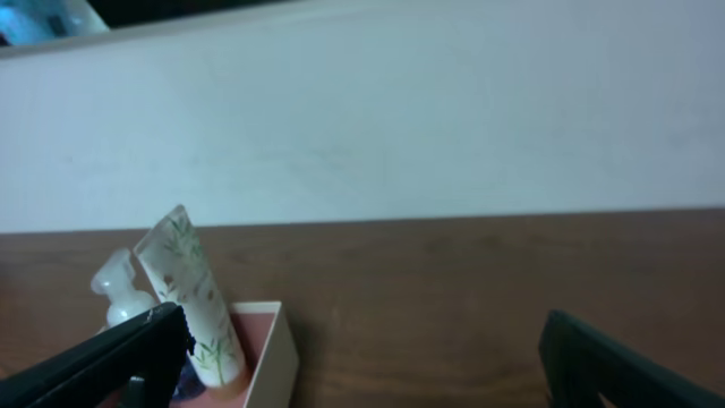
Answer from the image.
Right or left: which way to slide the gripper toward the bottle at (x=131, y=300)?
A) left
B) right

A) left

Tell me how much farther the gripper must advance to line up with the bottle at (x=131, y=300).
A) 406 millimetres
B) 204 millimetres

B) 204 millimetres

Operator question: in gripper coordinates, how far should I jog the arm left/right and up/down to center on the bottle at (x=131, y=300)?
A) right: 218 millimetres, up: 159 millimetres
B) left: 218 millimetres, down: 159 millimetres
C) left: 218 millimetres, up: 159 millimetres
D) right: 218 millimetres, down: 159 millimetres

B) left: 218 millimetres, down: 159 millimetres

